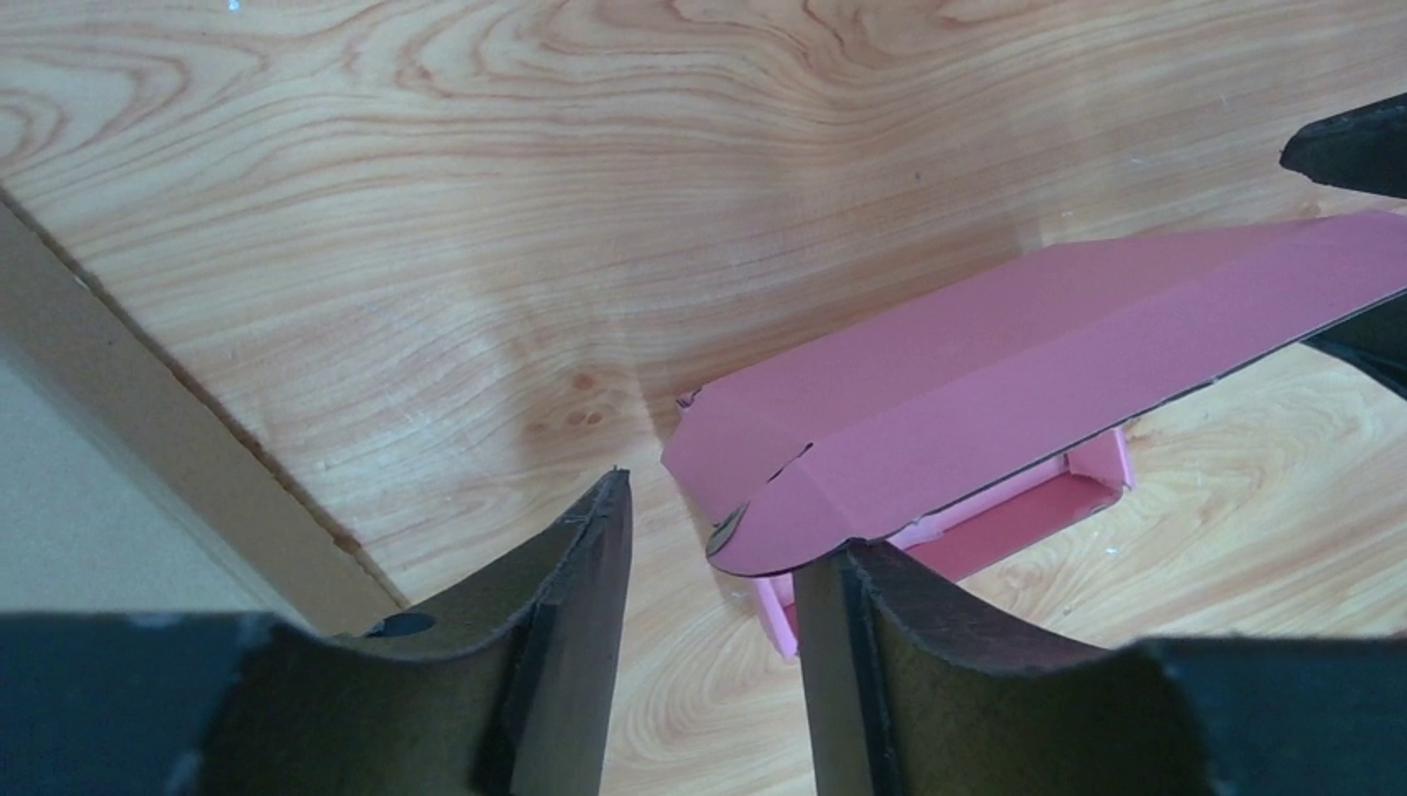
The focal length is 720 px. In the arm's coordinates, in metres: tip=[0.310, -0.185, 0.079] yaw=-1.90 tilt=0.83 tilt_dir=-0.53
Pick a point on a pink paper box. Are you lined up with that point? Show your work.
Pink paper box: pixel (866, 430)
Where the gripper would land if lowered straight down: (709, 488)
Error right in the picture ≈ 0.026 m
Error up in the picture ≈ 0.014 m
Picture right, in the arm's axes = (cos(yaw), sin(yaw)) = (cos(-1.90), sin(-1.90)) = (-0.323, -0.946)
Picture up, in the arm's axes = (-sin(yaw), cos(yaw)) = (0.946, -0.323)
Move = error right × picture right + error up × picture up = 0.026 × (-0.323, -0.946) + 0.014 × (0.946, -0.323) = (0.005, -0.029) m
Target = tip + move = (0.310, -0.185) + (0.005, -0.029) = (0.315, -0.214) m
Distance to move = √(0.005² + (-0.029)²) = 0.029 m
Lined up (within 0.02 m)? 0.029 ≥ 0.02, so no
